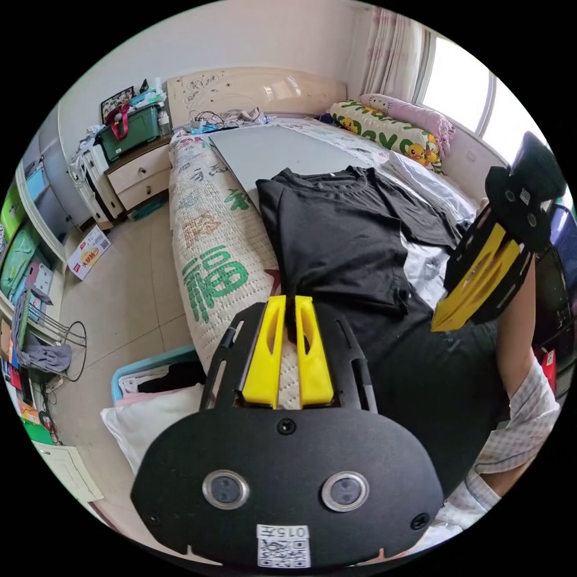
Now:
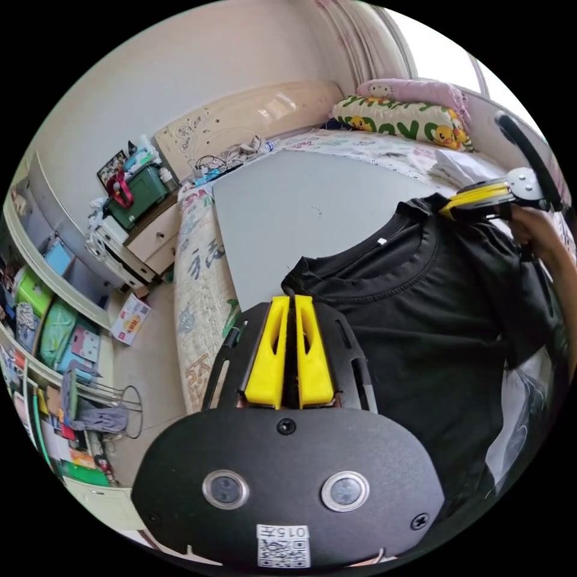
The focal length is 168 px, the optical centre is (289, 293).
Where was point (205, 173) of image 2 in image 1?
[202, 125]
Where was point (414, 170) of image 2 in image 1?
[371, 162]
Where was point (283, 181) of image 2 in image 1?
[276, 144]
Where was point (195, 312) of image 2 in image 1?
[199, 196]
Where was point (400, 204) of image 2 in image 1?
[349, 168]
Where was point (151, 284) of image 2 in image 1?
[115, 220]
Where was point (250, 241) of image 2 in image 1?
[250, 165]
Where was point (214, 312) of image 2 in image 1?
[218, 194]
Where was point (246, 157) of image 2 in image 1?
[242, 122]
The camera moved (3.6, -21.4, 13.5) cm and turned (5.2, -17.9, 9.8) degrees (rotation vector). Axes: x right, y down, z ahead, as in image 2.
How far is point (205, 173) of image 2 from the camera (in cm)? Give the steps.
Match in image 1: (202, 125)
Lens distortion: too large to triangulate
Depth by eye ≈ 93.5 cm
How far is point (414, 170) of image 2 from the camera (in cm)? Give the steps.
Match in image 1: (371, 162)
Lens distortion: too large to triangulate
Depth by eye ≈ 33.9 cm
